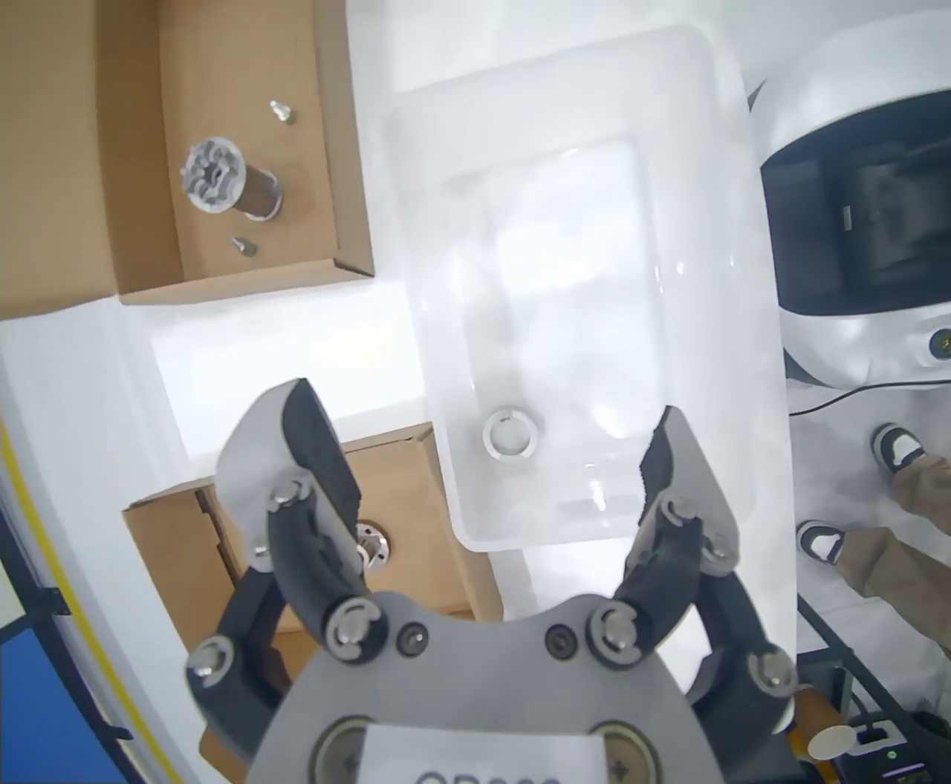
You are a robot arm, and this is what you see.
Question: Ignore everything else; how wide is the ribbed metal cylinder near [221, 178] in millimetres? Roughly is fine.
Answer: 50 mm

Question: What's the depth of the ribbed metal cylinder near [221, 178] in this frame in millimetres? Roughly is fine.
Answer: 265 mm

